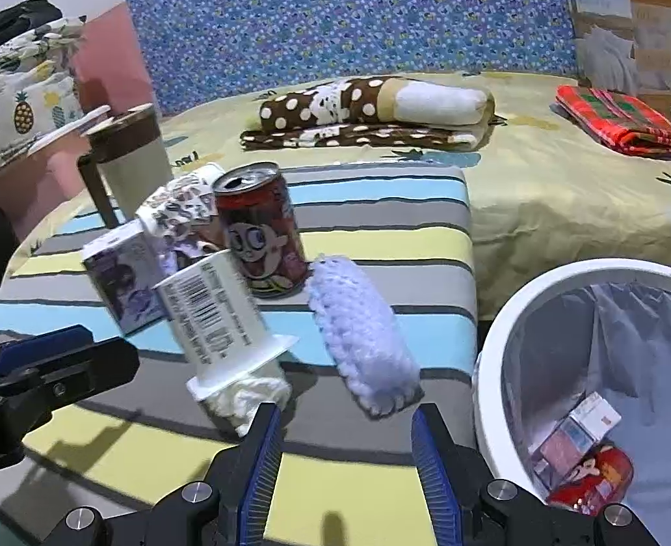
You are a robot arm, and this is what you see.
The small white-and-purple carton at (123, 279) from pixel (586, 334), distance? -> 35.0 cm
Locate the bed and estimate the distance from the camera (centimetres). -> (581, 198), 48.9 cm
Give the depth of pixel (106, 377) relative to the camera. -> 13.4 cm
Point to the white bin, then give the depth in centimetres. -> (640, 432), 24.8 cm
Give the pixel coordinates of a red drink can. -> (263, 230)
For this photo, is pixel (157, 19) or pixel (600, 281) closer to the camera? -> pixel (600, 281)
